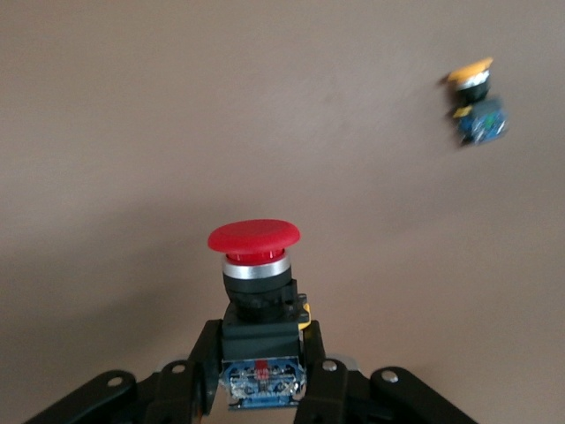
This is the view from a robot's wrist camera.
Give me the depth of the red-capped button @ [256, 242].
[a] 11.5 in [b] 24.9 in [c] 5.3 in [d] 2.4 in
[c]
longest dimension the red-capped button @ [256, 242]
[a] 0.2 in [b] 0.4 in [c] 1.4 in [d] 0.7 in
[c]
